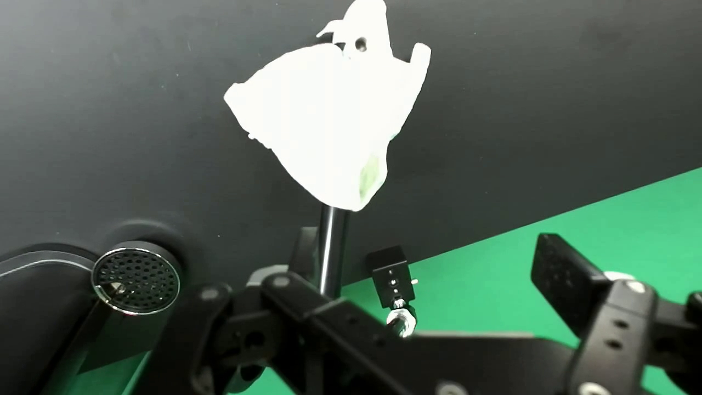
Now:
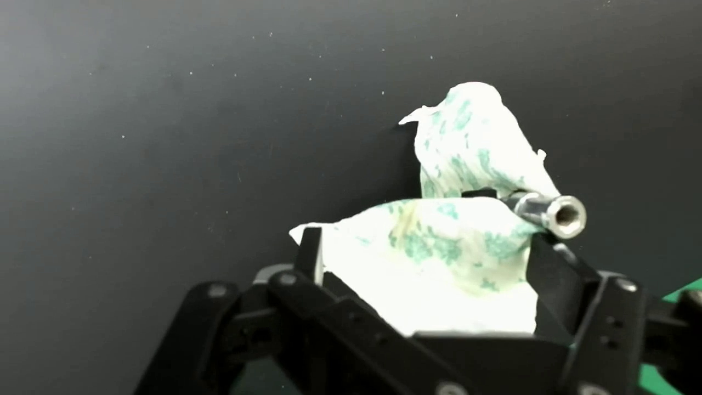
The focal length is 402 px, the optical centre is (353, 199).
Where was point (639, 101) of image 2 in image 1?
[541, 31]
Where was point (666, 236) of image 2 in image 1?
[560, 160]
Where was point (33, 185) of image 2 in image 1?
[20, 26]
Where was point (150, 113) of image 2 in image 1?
out of view
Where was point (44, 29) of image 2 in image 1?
out of view
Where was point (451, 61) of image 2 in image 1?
out of view
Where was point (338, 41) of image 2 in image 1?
out of view
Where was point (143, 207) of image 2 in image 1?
[108, 59]
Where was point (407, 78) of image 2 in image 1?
out of view
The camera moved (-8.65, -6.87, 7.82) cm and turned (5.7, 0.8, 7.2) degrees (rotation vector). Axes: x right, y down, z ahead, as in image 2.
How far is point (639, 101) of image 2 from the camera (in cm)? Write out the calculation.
Same point in image 1: (541, 31)
Lens distortion: small
Corrected for the turn = (541, 31) rotated by (-5.7, -0.8, -7.2) degrees = (508, 56)
Parallax in x = 508 - 639 = -131 px
Pixels from centre = 508 - 353 = 155 px
Depth = (focal length * move right - pixels from centre * move ahead) / parallax = (402 * (-8.65) - 155 * 7.82) / (-131) = (-3477.3 - 1212.1) / (-131) = -4689.4 / (-131) = 35.8 cm
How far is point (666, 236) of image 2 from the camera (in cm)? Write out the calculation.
Same point in image 1: (560, 160)
Lens distortion: small
Corrected for the turn = (560, 160) rotated by (-5.7, -0.8, -7.2) degrees = (547, 175)
Parallax in x = 547 - 666 = -119 px
Pixels from centre = 547 - 353 = 194 px
Depth = (focal length * move right - pixels from centre * move ahead) / parallax = (402 * (-8.65) - 194 * 7.82) / (-119) = (-3477.3 - 1517.08) / (-119) = -4994.38 / (-119) = 42.0 cm
